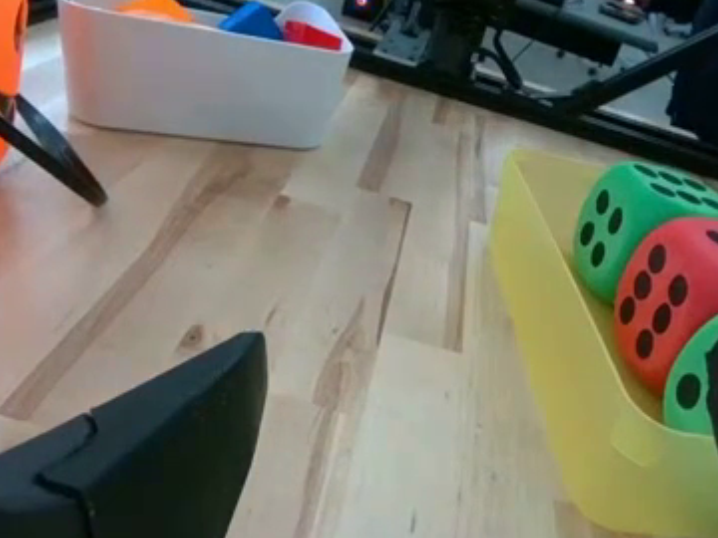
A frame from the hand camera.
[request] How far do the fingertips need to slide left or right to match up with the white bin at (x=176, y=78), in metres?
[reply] Looks like 0.180 metres left.
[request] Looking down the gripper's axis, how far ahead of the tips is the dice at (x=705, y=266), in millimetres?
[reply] That'd be 208 millimetres.
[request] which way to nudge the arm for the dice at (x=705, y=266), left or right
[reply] The dice at (x=705, y=266)? right.
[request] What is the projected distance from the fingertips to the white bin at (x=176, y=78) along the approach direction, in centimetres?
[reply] 35.2 centimetres ahead.
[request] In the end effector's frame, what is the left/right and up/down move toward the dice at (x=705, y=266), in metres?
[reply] Shift 0.132 metres right and 0.067 metres down.
